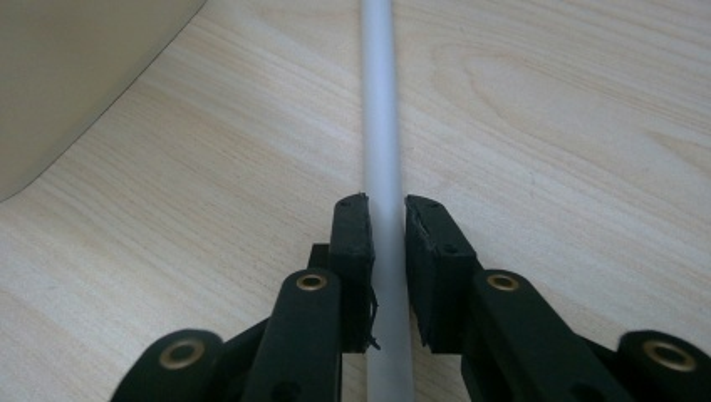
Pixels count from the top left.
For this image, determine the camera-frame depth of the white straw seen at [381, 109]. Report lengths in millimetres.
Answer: around 125 mm
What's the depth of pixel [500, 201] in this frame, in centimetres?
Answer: around 11.9 cm
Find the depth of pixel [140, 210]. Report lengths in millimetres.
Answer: around 121 mm
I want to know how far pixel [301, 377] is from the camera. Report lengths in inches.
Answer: around 1.9 in
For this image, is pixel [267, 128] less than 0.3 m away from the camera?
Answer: yes
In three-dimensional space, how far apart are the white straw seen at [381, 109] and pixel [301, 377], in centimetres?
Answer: around 9.5 cm
